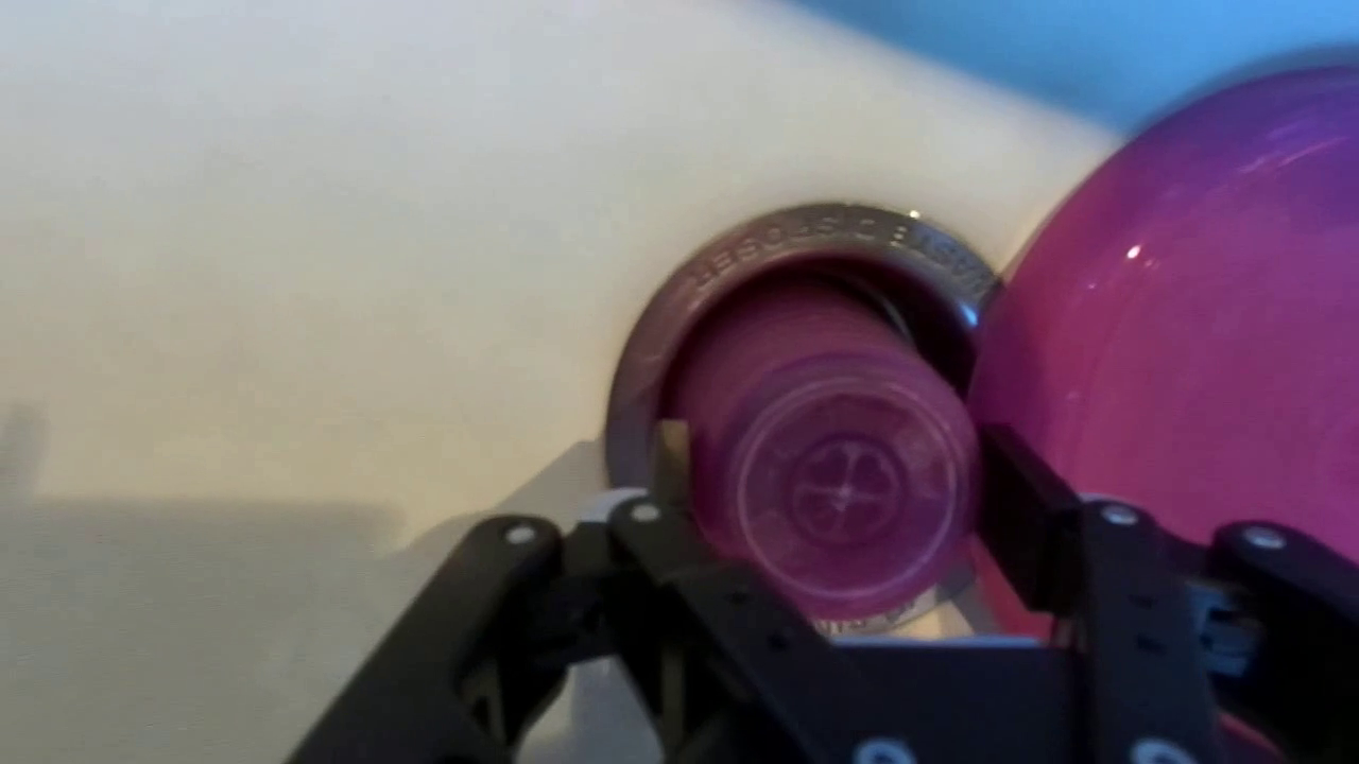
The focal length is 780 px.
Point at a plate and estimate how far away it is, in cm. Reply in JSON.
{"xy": [1200, 319], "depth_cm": 19.1}
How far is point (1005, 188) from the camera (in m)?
0.19
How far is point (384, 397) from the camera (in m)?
0.18
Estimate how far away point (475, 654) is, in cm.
9.1
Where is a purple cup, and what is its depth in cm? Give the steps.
Pixel: (849, 531)
Opposite edges: (695, 348), (954, 558)
Apparent span = √((954 − 695)² + (558 − 348)²) = 333 px
True span ≈ 7.1 cm
Depth = focal length × true span ÷ apparent span = 780 × 7.1 ÷ 333 = 16.6 cm
